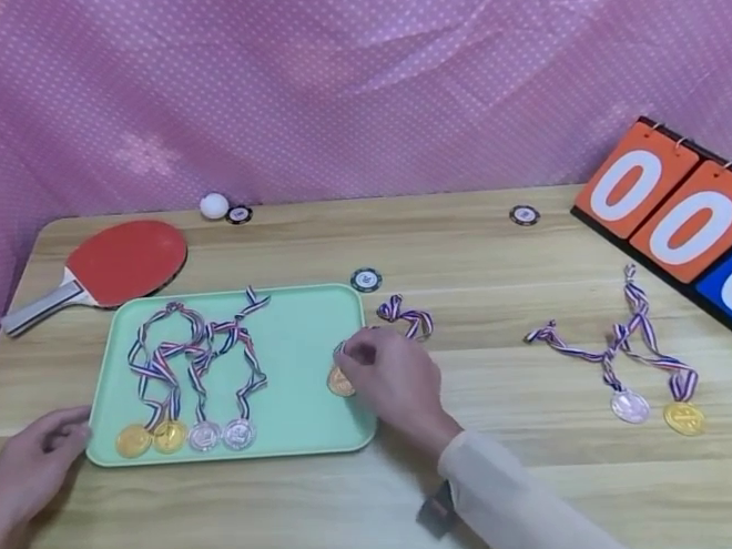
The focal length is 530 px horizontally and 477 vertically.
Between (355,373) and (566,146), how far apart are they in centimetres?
45.3

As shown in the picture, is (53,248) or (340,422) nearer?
(340,422)

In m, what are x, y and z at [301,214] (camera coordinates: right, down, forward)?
(-0.095, -0.097, 0.766)

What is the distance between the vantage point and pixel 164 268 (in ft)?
2.237

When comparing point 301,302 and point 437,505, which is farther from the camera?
point 301,302

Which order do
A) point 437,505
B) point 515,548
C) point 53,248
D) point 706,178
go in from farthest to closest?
point 53,248 → point 706,178 → point 437,505 → point 515,548

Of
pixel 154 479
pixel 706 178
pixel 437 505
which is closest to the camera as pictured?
pixel 437 505

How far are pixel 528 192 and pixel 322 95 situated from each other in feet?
1.165

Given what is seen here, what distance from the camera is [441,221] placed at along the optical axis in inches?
29.64

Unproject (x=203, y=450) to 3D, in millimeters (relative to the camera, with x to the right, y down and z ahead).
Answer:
(-170, 202, 550)

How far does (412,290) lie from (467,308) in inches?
2.71

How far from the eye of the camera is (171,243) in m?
0.708

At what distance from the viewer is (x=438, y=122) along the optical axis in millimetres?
647

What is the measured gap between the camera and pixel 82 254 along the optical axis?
27.68 inches

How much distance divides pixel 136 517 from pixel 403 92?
56.2 cm

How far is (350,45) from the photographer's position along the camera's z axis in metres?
0.526

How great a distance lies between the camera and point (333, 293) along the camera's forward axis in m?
0.667

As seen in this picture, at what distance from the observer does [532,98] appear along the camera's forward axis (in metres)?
0.641

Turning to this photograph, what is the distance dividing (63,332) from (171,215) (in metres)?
0.236

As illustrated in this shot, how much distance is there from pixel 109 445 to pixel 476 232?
530 mm

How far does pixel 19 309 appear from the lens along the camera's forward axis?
2.112 ft

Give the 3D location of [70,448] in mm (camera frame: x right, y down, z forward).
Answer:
(-295, 193, 515)

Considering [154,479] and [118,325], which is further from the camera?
[118,325]
